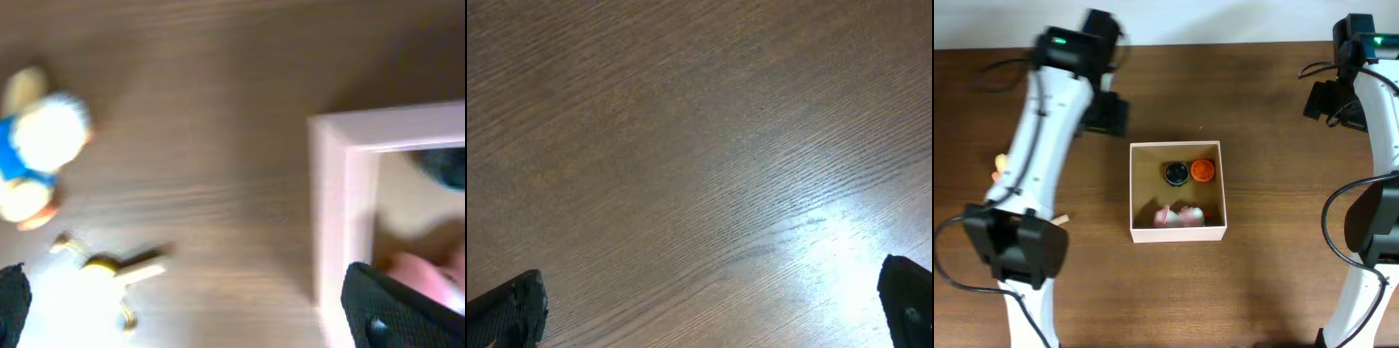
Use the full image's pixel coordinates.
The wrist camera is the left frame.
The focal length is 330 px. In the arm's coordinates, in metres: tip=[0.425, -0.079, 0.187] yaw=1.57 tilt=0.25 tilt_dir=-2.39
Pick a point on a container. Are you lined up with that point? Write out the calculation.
Container: at (333, 215)
Spot straight below the gripper: (227, 142)
Error right in the picture ≈ 0.092 m
Error up in the picture ≈ -0.059 m
Picture right, in the arm's axes = (cos(yaw), sin(yaw)) = (cos(1.57), sin(1.57)) = (0.001, 1.000)
Picture up, in the arm's axes = (-sin(yaw), cos(yaw)) = (-1.000, 0.001)
Move = error right × picture right + error up × picture up = 0.092 × (0.001, 1.000) + (-0.059) × (-1.000, 0.001) = (0.059, 0.092) m
Target = tip + move = (0.425, -0.079) + (0.059, 0.092) = (0.484, 0.013) m
Distance to move = √(0.059² + 0.092²) = 0.109 m
Lined up (within 0.02 m)? 0.109 ≥ 0.02, so no
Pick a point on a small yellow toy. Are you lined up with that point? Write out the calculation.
Small yellow toy: at (106, 272)
Spot straight below the gripper: (227, 142)
Error right in the picture ≈ -0.111 m
Error up in the picture ≈ -0.134 m
Picture right, in the arm's axes = (cos(yaw), sin(yaw)) = (cos(1.57), sin(1.57)) = (0.001, 1.000)
Picture up, in the arm's axes = (-sin(yaw), cos(yaw)) = (-1.000, 0.001)
Move = error right × picture right + error up × picture up = -0.111 × (0.001, 1.000) + (-0.134) × (-1.000, 0.001) = (0.134, -0.111) m
Target = tip + move = (0.425, -0.079) + (0.134, -0.111) = (0.559, -0.190) m
Distance to move = √(0.134² + (-0.111)²) = 0.174 m
Lined up (within 0.02 m)? 0.174 ≥ 0.02, so no
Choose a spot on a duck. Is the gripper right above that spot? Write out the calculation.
Duck: at (15, 164)
Spot straight below the gripper: (227, 142)
Error right in the picture ≈ -0.148 m
Error up in the picture ≈ -0.009 m
Picture right, in the arm's axes = (cos(yaw), sin(yaw)) = (cos(1.57), sin(1.57)) = (0.001, 1.000)
Picture up, in the arm's axes = (-sin(yaw), cos(yaw)) = (-1.000, 0.001)
Move = error right × picture right + error up × picture up = -0.148 × (0.001, 1.000) + (-0.009) × (-1.000, 0.001) = (0.009, -0.148) m
Target = tip + move = (0.425, -0.079) + (0.009, -0.148) = (0.434, -0.227) m
Distance to move = √(0.009² + (-0.148)²) = 0.148 m
Lined up (within 0.02 m)? 0.148 ≥ 0.02, so no
